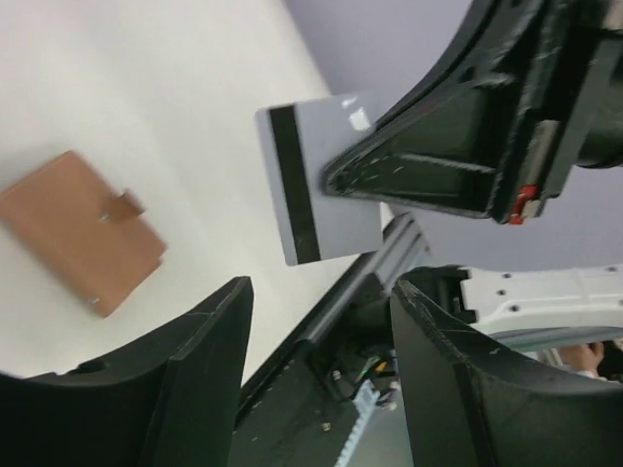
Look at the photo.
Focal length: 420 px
Give me the range from the camera to the point at column 125, row 164.
Approx. 361 mm
Pick the nearer of the point at column 346, row 55 and the point at column 335, row 299.
The point at column 335, row 299
What's the distance from my viewpoint to the point at column 620, row 404?
Approx. 39 mm
How far is the point at column 555, row 25 to the point at column 457, row 234?
Approx. 641 mm
Estimate how far from the lens the point at column 457, row 234 is.
Approx. 769 mm
Tell me the distance between the point at column 123, row 133 and the point at column 335, row 299.
Approx. 296 mm
